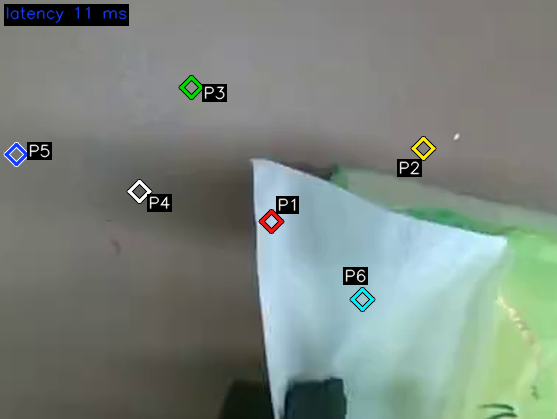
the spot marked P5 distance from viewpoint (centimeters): 21.6
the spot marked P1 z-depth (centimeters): 15.0
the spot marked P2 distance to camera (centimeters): 21.9
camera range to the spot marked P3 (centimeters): 21.5
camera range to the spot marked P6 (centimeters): 15.6
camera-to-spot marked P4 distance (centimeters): 21.8
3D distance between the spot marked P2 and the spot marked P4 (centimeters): 10.9
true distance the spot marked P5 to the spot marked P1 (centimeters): 11.7
